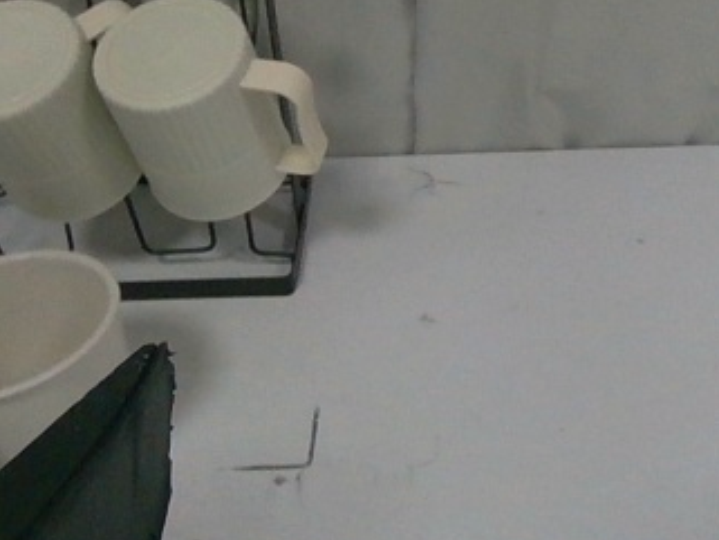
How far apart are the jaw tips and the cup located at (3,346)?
around 15 inches
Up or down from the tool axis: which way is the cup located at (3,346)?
down
